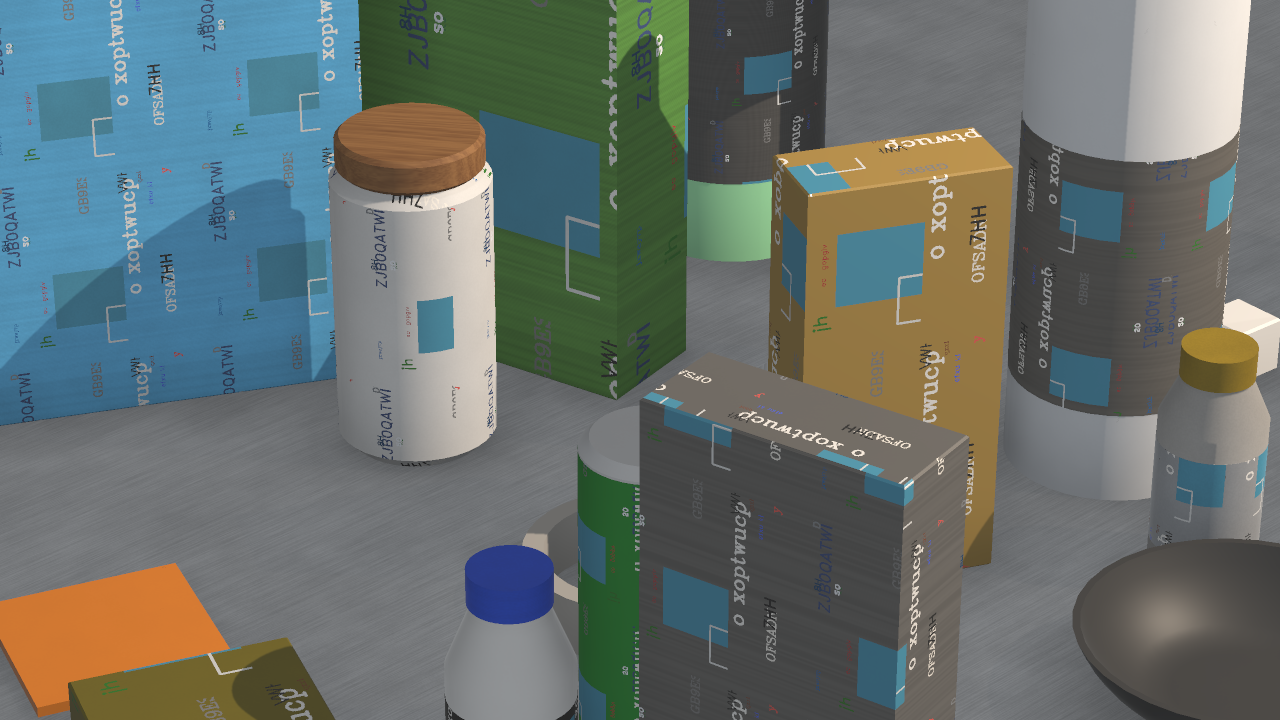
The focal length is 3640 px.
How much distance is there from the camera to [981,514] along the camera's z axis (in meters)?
1.452

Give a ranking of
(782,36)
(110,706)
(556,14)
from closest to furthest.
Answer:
(110,706)
(556,14)
(782,36)

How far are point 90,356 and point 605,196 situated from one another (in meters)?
0.232

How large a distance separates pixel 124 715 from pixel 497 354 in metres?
0.348

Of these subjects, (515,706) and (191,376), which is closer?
(515,706)

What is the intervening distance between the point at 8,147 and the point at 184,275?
9.8cm

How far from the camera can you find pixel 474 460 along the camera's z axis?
60.57 inches

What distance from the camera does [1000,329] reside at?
55.66 inches

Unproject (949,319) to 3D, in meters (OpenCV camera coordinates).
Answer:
(0.120, -0.016, 1.404)

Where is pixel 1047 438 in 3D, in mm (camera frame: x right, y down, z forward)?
(169, 33, 1510)

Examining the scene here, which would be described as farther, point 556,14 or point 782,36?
point 782,36

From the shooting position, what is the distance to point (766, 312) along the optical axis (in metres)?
1.659

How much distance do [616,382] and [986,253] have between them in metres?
0.239

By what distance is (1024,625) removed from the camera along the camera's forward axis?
4.675 feet

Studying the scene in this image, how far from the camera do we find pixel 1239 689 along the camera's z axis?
1.378 meters

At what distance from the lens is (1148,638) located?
4.591 ft

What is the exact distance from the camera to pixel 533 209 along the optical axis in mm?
1567
